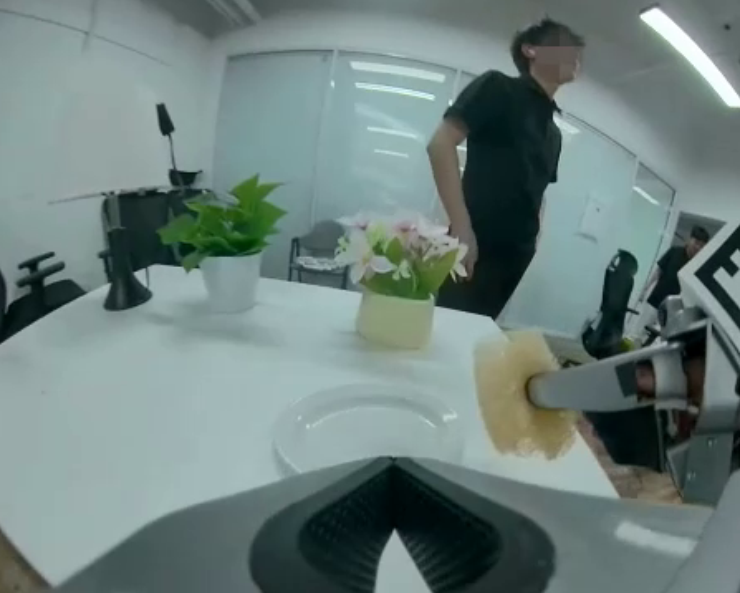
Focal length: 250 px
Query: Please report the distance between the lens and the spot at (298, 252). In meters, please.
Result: Approximately 2.18 meters.
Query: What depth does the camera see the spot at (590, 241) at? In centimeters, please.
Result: Roughly 212 centimeters from the viewpoint.
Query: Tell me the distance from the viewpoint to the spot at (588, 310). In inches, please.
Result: 91 inches, roughly.
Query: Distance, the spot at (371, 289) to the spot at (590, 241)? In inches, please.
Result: Around 118 inches.
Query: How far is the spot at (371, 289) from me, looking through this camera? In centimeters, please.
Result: The camera is 34 centimeters from the spot at (371, 289).
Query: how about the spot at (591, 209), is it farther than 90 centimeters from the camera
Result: yes
